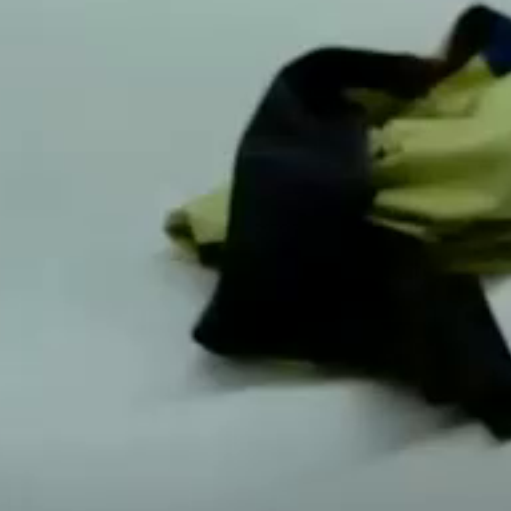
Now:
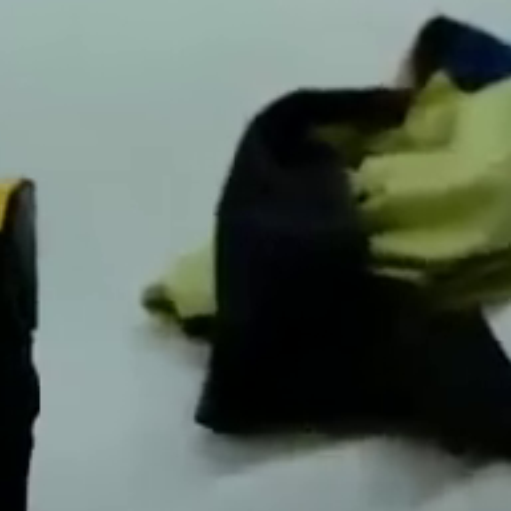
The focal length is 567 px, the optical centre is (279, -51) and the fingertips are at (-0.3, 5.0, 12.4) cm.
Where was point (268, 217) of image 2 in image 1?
[287, 160]
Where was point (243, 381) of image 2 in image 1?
[243, 310]
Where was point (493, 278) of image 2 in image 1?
[507, 248]
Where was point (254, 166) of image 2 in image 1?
[280, 112]
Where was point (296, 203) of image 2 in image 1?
[315, 151]
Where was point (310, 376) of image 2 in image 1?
[308, 312]
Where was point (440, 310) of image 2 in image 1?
[447, 270]
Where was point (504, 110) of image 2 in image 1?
out of view
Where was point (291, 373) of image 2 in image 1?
[291, 305]
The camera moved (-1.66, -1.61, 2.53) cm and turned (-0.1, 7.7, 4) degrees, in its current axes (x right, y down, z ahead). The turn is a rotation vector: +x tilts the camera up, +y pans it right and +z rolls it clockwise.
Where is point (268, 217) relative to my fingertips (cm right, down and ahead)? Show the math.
In image 1: (287, 160)
Lens distortion: too large to triangulate
Estimated depth ≈ 19.0 cm
Right of the camera ≈ -0.4 cm
Down from the camera ≈ 9.8 cm
Offset = (right, down, depth) − fingertips = (-0.4, 9.8, 19.0) − (-0.3, 5.0, 12.4) = (-0.1, 4.8, 6.6) cm
If I closed now, would that point be between the fingertips? no
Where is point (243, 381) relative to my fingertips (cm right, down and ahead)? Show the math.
In image 1: (243, 310)
Lens distortion: too large to triangulate
Estimated depth ≈ 16.3 cm
Right of the camera ≈ -1.3 cm
Down from the camera ≈ 15.9 cm
Offset = (right, down, depth) − fingertips = (-1.3, 15.9, 16.3) − (-0.3, 5.0, 12.4) = (-1.0, 10.9, 3.9) cm
If I closed now, would that point be between the fingertips? no
